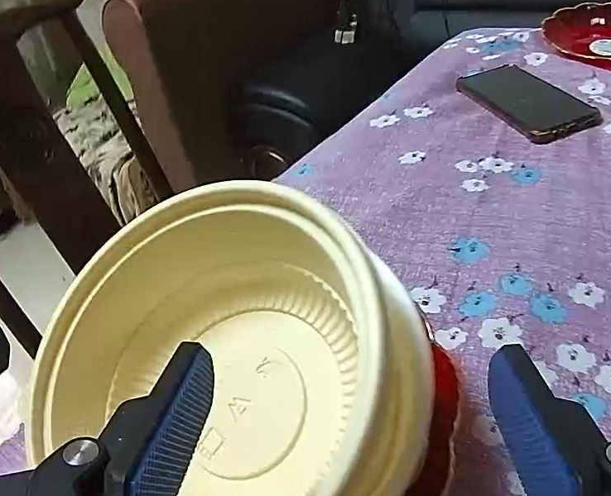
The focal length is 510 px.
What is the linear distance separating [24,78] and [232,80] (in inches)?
31.59

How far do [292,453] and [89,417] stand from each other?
3.45 inches

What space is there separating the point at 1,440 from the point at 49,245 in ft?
3.65

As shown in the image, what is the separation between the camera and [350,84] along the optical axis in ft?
4.50

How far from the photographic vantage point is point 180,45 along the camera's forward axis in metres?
1.23

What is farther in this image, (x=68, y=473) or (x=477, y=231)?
(x=477, y=231)

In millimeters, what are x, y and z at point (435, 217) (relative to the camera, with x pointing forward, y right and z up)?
(349, 91, 21)

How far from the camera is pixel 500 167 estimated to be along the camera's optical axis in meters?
0.38

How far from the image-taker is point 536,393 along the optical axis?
0.302ft

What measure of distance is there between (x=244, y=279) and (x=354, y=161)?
0.24m

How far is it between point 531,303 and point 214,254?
7.02 inches

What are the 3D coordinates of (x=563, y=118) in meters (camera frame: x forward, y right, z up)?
(0.401, 0.228, 0.114)

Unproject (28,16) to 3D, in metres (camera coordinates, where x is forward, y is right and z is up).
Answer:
(0.644, -0.437, 0.347)

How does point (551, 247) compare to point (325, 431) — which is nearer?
point (325, 431)

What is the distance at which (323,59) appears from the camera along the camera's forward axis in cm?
142.2

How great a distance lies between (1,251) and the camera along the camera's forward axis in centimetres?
237.4

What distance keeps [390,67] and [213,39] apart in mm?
546

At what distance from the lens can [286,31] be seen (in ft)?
4.88

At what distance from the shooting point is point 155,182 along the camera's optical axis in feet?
2.91

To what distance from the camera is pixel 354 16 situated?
1561 mm

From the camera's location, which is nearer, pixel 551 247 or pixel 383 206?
pixel 551 247

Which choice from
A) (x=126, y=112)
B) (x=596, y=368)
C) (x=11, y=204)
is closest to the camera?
(x=596, y=368)

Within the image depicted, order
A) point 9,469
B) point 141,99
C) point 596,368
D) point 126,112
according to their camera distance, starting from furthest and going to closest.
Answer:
1. point 141,99
2. point 126,112
3. point 9,469
4. point 596,368
